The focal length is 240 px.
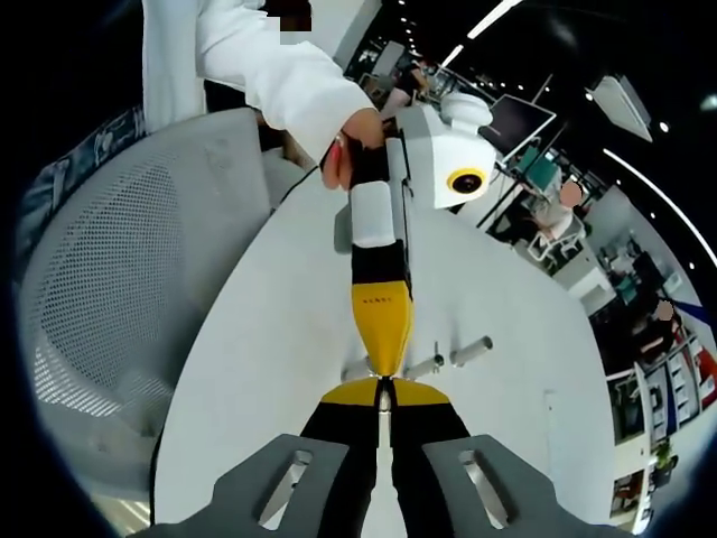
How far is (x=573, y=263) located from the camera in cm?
243.9

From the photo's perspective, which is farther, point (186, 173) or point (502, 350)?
point (502, 350)

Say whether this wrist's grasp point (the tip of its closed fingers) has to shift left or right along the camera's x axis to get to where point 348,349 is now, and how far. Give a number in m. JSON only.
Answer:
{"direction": "left", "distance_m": 0.030}

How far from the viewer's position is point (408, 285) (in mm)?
111

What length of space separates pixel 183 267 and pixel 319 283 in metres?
0.170

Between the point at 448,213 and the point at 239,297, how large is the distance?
52.1 cm

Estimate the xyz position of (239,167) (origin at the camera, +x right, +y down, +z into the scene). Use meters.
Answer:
(-0.167, -0.134, 0.244)

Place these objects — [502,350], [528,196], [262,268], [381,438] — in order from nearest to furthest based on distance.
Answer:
[381,438] < [262,268] < [502,350] < [528,196]

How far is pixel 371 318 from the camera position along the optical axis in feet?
0.356

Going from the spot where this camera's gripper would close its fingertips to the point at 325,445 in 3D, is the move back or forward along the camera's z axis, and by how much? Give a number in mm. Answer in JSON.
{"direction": "back", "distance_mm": 69}

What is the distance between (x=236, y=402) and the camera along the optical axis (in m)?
0.171

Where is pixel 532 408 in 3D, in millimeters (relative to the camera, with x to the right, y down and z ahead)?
(288, 240, 304)

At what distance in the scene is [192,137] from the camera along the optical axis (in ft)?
0.532

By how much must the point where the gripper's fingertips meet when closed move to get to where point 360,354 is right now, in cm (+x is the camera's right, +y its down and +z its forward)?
(-1.7, 2.9, 13.3)

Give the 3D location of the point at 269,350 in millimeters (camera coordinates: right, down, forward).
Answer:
(-104, 77, 218)

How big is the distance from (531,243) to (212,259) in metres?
2.356

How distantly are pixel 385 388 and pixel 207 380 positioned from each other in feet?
0.596

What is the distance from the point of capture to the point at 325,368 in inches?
9.15

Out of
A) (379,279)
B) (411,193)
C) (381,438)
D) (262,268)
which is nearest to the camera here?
(379,279)

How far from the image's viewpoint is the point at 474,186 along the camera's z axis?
0.152m

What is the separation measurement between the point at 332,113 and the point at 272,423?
267 mm

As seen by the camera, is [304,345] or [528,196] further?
[528,196]

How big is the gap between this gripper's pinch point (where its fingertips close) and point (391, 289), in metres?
0.058

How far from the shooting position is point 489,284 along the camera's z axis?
0.461 m

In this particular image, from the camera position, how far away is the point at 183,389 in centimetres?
15.1

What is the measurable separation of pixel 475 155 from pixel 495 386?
1.082 feet

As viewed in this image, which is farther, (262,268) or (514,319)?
(514,319)
